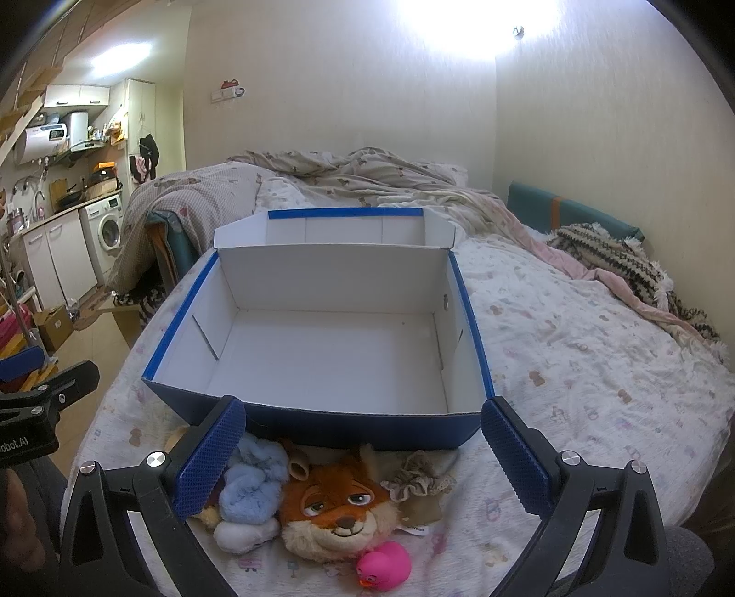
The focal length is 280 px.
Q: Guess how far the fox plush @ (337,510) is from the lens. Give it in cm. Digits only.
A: 18.8
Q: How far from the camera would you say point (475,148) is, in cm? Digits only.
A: 157.9
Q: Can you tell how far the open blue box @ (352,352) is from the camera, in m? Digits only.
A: 0.398
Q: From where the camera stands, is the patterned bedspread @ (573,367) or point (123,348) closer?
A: patterned bedspread @ (573,367)
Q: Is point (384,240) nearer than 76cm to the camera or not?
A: yep
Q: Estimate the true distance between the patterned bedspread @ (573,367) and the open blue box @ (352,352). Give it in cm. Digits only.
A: 37.0
